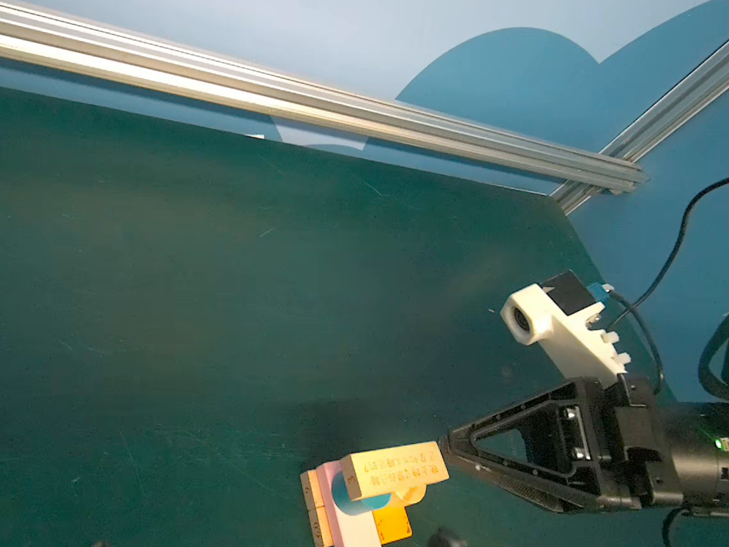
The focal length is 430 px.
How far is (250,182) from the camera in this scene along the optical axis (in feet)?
1.484

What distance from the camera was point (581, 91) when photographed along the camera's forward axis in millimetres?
660

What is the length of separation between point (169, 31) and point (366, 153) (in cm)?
27.8

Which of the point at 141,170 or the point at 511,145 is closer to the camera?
the point at 141,170

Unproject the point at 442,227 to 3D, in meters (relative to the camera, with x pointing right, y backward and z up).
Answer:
(0.092, -0.595, 0.053)

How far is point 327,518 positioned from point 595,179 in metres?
0.626

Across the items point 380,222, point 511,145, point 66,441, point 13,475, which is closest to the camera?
point 13,475

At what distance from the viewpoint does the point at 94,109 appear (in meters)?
0.387

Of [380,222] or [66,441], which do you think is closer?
[66,441]

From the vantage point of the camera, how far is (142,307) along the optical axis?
1.037 ft

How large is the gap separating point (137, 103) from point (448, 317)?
1.305ft

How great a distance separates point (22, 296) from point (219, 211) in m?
0.189

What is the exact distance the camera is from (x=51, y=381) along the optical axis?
25.2 centimetres

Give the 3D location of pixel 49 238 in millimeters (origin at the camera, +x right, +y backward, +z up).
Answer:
(-253, -300, 27)

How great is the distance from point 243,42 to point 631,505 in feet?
1.506

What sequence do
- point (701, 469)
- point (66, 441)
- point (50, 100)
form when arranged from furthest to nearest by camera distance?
1. point (50, 100)
2. point (701, 469)
3. point (66, 441)

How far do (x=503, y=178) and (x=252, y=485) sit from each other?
0.593m

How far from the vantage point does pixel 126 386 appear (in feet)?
0.914

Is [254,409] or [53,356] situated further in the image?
[254,409]

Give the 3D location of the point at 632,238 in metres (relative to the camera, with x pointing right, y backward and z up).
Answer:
(0.385, -0.754, 0.045)

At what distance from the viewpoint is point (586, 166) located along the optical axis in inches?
27.79

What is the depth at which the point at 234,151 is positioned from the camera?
462 mm

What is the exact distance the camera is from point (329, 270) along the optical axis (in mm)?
449
